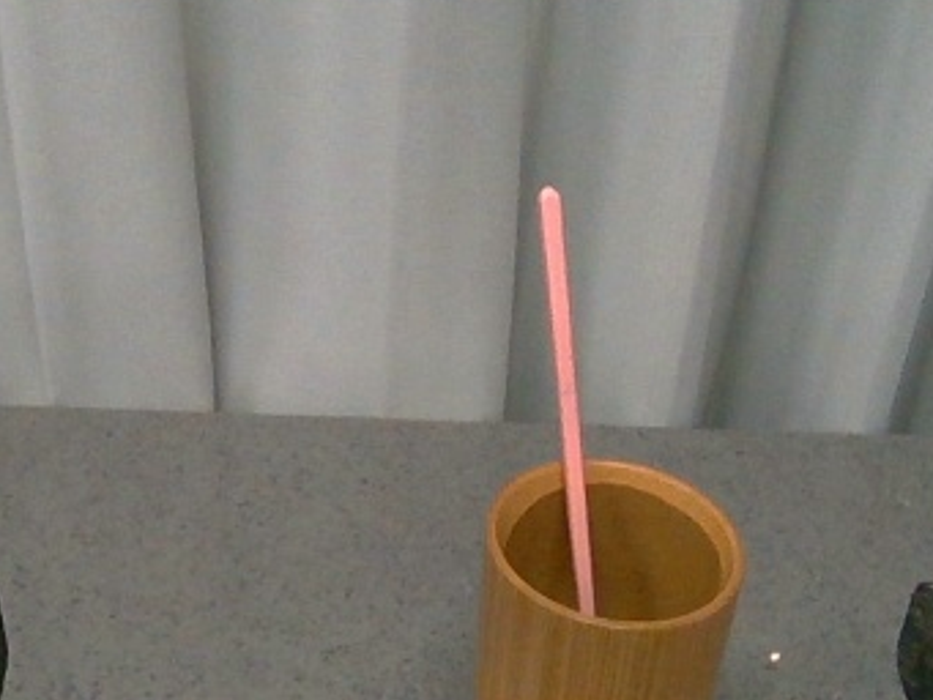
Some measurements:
Lateral offset direction of the salmon-pink chopstick relative to the TCP: left or right?
right
Along the approach direction, how far is the salmon-pink chopstick past the fingertips? (Unit: centimeters)
24.5
